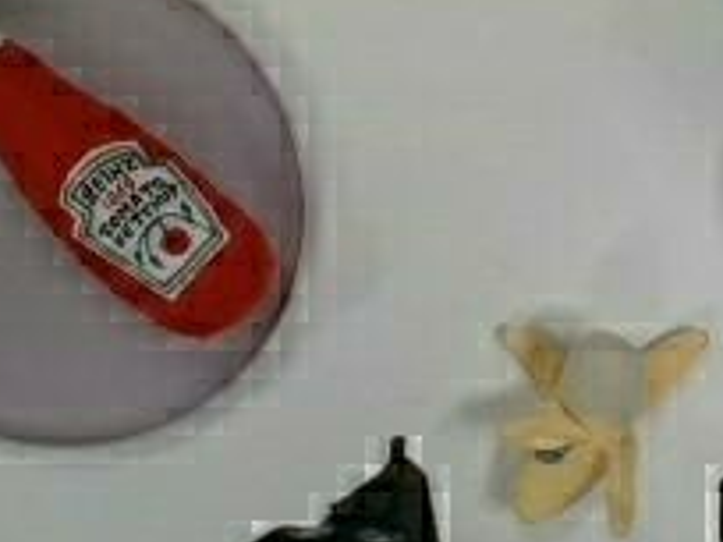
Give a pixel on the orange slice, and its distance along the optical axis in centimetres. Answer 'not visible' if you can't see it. not visible
